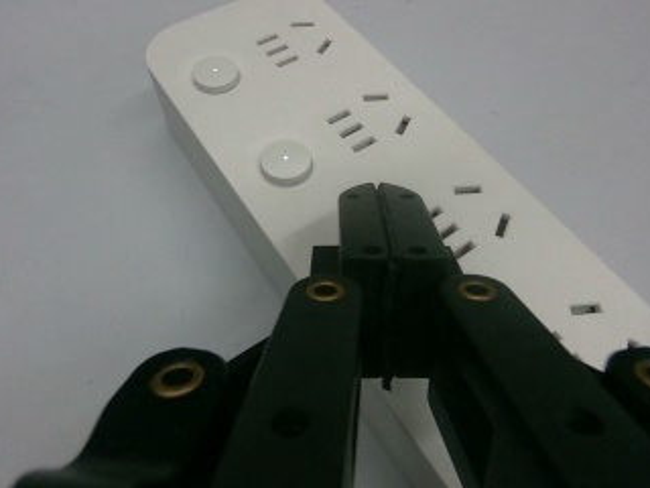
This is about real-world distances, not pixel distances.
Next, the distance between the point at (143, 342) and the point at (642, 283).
About 6.3 in.
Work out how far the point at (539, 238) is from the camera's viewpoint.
About 4.5 in.
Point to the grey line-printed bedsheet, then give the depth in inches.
I don't see the grey line-printed bedsheet anywhere in the frame.
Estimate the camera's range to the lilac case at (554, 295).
I don't see the lilac case anywhere in the frame.
